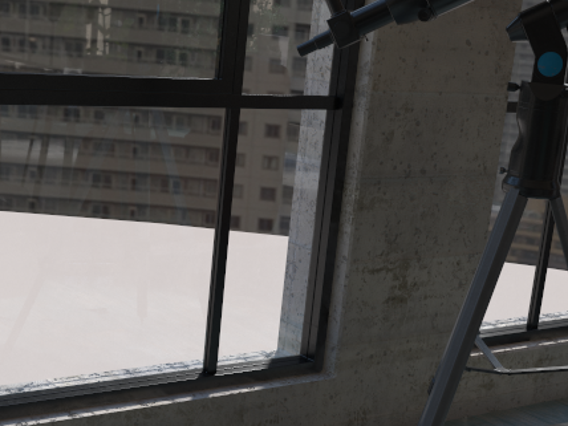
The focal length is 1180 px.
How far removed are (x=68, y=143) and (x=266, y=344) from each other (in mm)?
718

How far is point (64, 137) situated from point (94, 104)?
0.29 ft

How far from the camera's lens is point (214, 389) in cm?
261

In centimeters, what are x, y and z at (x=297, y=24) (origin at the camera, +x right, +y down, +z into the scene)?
(3, -41, 259)

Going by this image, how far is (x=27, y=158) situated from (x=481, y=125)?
1.17 meters

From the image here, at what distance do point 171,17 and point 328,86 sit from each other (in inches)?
17.6

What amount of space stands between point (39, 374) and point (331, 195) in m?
0.80

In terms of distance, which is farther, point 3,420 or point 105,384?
point 105,384

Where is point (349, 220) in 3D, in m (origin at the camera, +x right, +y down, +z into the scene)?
(0.15, 0.02, 2.72)

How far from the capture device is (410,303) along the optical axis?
2.89 meters

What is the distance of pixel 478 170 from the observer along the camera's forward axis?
293cm

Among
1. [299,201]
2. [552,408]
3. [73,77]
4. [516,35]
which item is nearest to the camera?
[516,35]

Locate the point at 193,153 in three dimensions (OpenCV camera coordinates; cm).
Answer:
(-19, -13, 249)

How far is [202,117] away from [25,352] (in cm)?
61

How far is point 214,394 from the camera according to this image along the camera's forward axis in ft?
8.47

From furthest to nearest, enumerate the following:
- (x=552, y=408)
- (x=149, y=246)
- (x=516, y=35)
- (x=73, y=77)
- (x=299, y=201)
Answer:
(x=552, y=408) → (x=299, y=201) → (x=149, y=246) → (x=73, y=77) → (x=516, y=35)

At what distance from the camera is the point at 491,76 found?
2888 millimetres

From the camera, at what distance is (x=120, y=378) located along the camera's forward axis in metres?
2.49

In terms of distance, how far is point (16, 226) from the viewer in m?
2.27

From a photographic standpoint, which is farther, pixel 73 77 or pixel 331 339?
pixel 331 339

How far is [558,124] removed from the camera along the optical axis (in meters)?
2.08

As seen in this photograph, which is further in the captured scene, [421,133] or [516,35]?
[421,133]

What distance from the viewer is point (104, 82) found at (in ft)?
7.60
